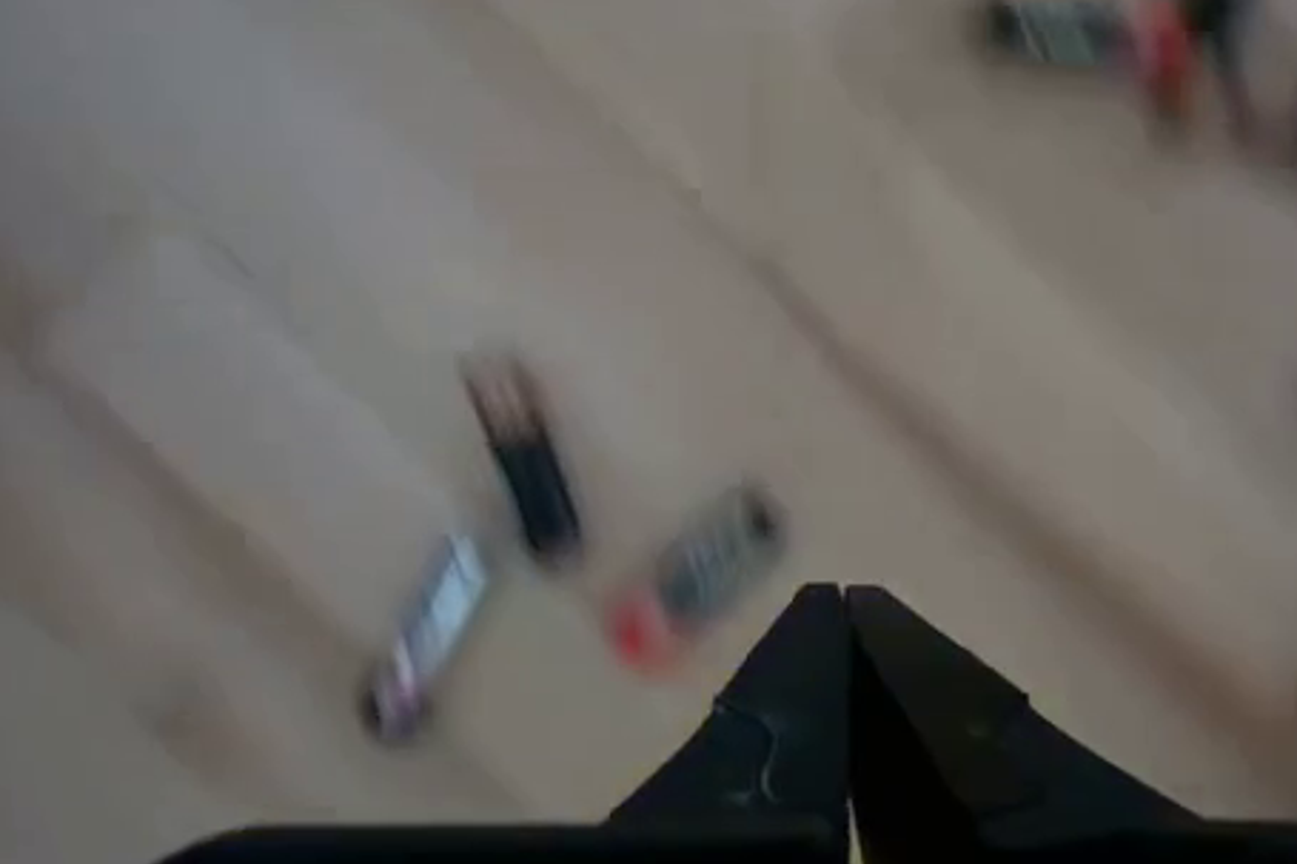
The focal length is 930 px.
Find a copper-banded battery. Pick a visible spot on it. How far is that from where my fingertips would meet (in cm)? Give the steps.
Where the fingertips would meet: at (846, 615), depth ≈ 10.9 cm
Copper-banded battery: at (503, 386), depth ≈ 22.3 cm
Forward = object depth - fingertip depth = 22.3 - 10.9 = 11.4 cm
Right of the fingertips ≈ -7.2 cm
Down from the fingertips ≈ -3.6 cm
Distance = √(forward² + right² + down²) = √(11.4² + (-7.2)² + (-3.6)²) = 14.0 cm
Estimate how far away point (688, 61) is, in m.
0.224
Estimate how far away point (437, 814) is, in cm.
22.3
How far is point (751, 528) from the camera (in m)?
0.225
